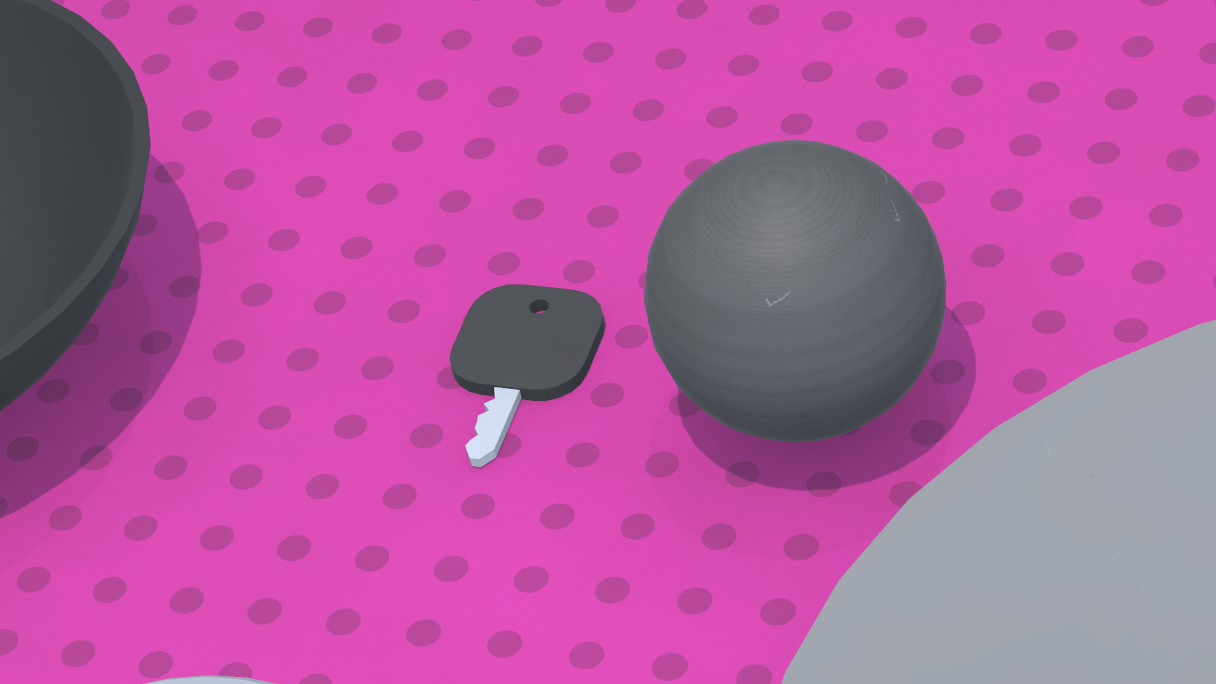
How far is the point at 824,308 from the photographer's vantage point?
0.77 m

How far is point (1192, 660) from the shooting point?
0.75m

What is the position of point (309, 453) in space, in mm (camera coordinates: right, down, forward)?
(-58, 22, 825)

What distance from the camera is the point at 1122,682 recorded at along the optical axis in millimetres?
745

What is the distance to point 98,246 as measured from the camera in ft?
2.79

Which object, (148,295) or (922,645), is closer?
(922,645)

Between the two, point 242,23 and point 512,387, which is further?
point 242,23

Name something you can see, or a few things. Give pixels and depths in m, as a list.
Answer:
- ball (795, 291): 0.767 m

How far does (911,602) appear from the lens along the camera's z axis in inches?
29.49

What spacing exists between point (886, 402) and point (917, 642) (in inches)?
2.29

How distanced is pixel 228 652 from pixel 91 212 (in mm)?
114

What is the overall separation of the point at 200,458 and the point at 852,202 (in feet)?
0.47

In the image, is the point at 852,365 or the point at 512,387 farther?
the point at 512,387

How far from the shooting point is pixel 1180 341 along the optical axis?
30.67 inches

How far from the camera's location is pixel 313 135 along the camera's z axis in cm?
89.1

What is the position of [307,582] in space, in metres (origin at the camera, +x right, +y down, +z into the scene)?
(-0.057, 0.046, 0.801)

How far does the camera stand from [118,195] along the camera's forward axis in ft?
2.78

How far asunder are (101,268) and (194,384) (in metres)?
0.04
